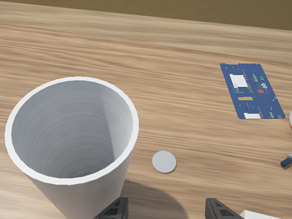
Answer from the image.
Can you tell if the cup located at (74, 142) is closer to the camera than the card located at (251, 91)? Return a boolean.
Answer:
True
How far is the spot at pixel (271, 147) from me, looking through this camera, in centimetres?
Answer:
Looks like 27.5 centimetres.
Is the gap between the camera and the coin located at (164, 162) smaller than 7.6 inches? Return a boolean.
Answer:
False
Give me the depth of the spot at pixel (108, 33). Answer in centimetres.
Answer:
Maybe 36.6 centimetres.
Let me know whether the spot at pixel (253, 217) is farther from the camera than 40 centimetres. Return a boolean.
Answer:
False
